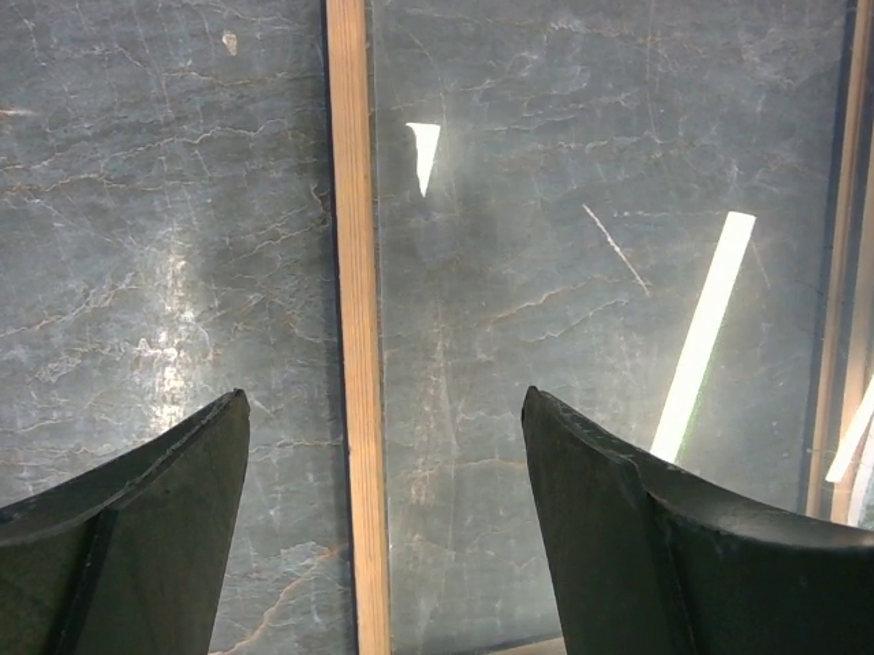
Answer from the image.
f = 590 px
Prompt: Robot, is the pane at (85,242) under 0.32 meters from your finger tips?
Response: yes

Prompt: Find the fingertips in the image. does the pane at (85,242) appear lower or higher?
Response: higher

